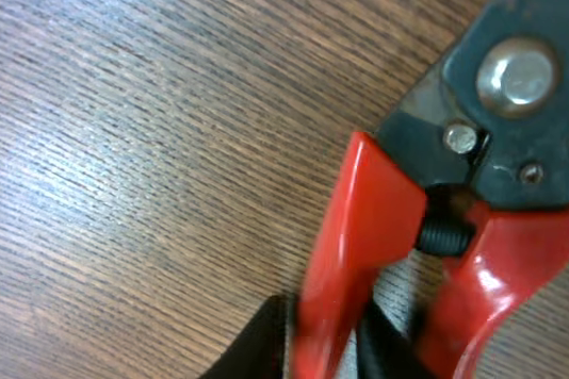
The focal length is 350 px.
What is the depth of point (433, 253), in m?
0.077
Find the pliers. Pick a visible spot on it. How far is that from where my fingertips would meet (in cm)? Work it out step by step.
Where the fingertips would meet: at (318, 313), depth ≈ 9.5 cm
Pliers: at (473, 135), depth ≈ 6.8 cm
Forward = object depth - fingertip depth = 6.8 - 9.5 = -2.7 cm
Right of the fingertips ≈ 3.1 cm
Down from the fingertips ≈ -4.5 cm
Distance = √(forward² + right² + down²) = √((-2.7)² + 3.1² + (-4.5)²) = 6.1 cm
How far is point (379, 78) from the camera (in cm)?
7.5
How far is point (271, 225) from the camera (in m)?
0.090
